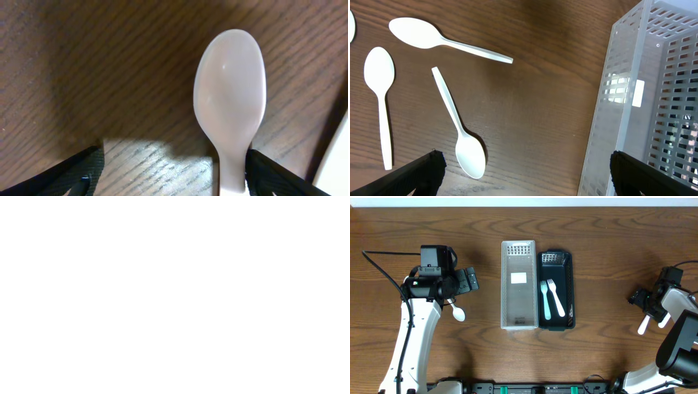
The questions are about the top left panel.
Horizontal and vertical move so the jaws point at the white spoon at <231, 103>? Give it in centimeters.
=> right by 2.7, up by 3.5
